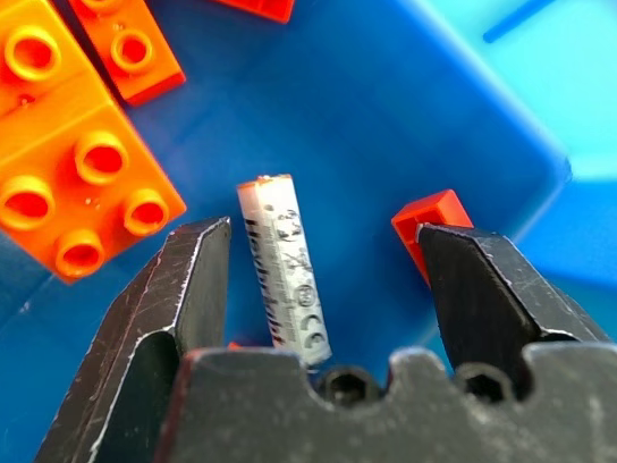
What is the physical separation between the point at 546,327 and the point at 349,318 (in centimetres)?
7.5

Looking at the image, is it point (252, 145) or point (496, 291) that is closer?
point (496, 291)

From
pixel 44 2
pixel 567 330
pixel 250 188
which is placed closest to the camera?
pixel 567 330

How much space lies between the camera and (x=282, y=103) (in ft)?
0.426

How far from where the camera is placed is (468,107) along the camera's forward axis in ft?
0.409

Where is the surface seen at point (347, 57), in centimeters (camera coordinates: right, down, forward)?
(1.1, -4.9, 12.6)

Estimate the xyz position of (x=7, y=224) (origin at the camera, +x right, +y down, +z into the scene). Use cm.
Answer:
(-6.0, -0.1, 8.6)

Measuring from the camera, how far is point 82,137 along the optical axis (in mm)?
89

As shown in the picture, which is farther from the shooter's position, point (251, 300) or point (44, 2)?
point (251, 300)

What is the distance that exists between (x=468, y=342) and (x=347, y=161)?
0.213 feet

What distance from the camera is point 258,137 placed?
13.1cm

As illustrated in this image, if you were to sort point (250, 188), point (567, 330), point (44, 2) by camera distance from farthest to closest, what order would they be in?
point (250, 188) → point (44, 2) → point (567, 330)

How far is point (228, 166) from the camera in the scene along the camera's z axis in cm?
13.1

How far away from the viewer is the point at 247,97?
5.09 inches

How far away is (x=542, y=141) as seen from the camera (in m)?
0.125

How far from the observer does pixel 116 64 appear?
11.3 cm

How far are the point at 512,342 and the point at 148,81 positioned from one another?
105mm

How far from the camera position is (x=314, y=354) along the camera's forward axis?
0.404 ft

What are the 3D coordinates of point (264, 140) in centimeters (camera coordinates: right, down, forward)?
(-1.3, -2.7, 13.1)

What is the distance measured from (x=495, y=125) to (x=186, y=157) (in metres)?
0.088

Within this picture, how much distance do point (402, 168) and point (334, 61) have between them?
3.6cm

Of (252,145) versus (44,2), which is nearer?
(44,2)

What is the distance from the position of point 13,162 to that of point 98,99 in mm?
21
